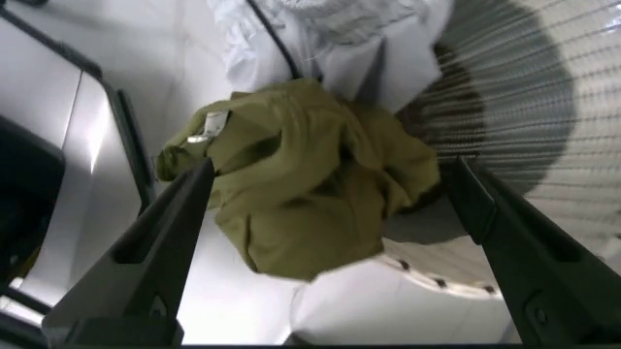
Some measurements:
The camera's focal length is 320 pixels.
* **the surface at 427,269–the surface at 310,47 distance (centimetres):** 21.9
* **camera range to the surface at 212,324 (centimetres):** 69.2
* **the surface at 612,126 depth from viewpoint (centimetres):** 43.9
* **estimated depth of the surface at 349,91 (centimetres):** 20.2
